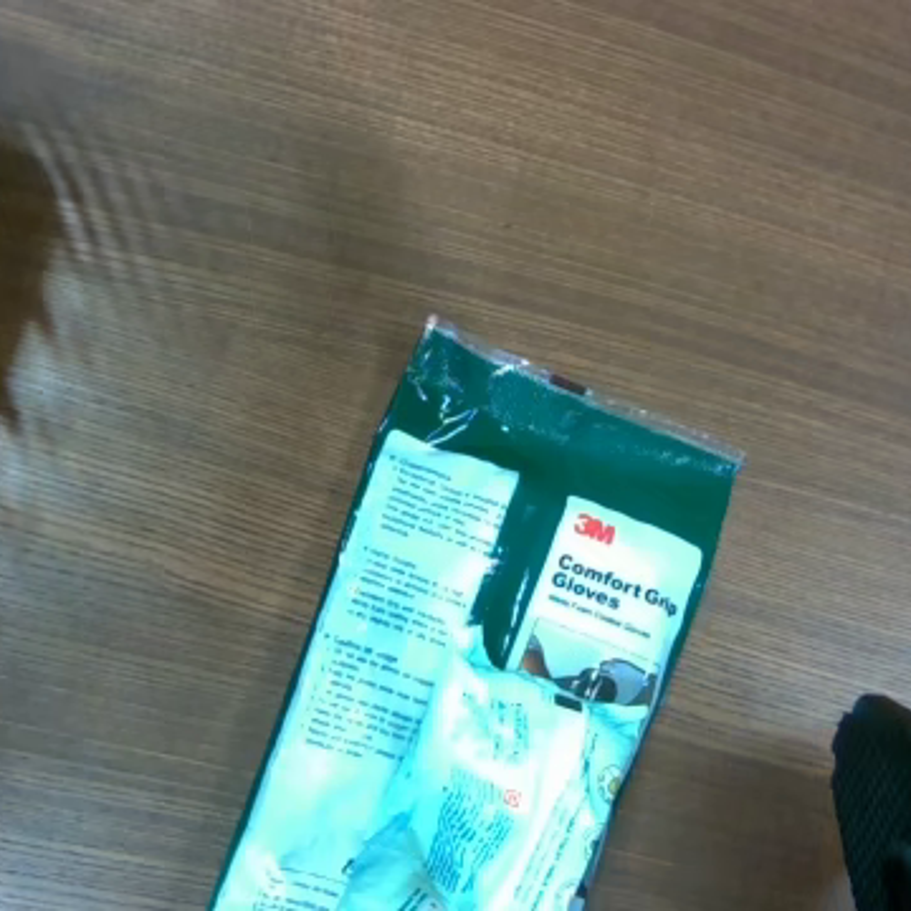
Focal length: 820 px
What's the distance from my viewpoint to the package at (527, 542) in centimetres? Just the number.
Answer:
30.0
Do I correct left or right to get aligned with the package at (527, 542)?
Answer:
right
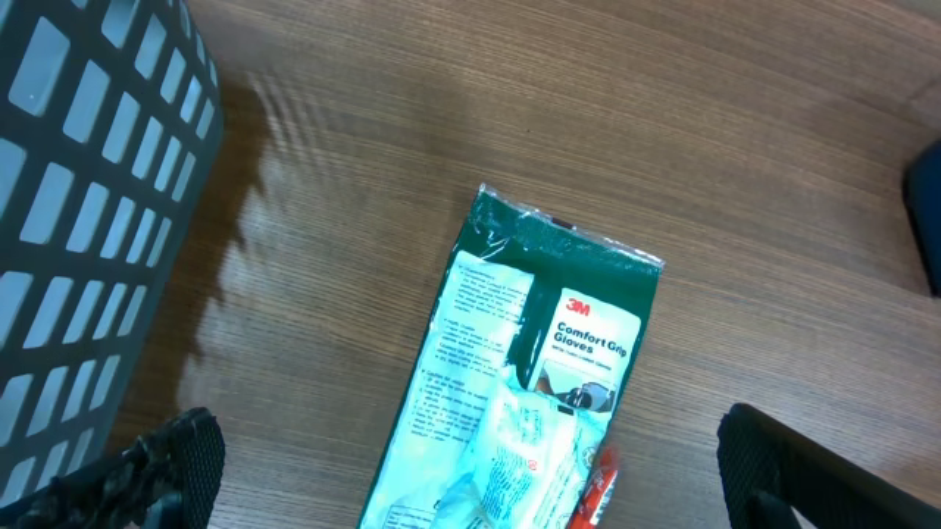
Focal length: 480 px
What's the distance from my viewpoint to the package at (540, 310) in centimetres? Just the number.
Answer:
30.0
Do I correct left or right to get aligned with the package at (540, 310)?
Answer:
right
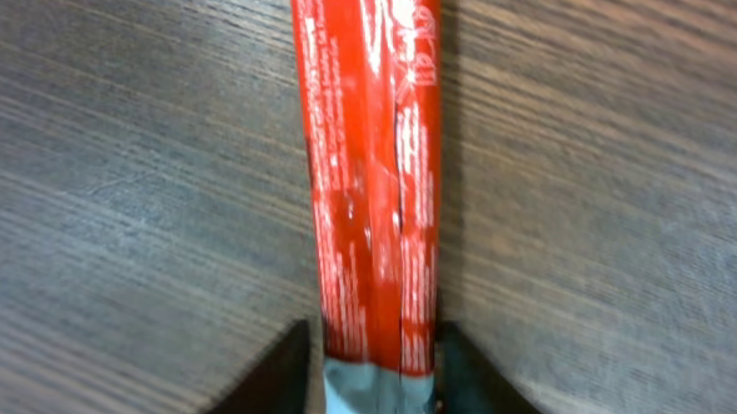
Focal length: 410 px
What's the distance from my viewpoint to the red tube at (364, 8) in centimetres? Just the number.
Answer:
7.6
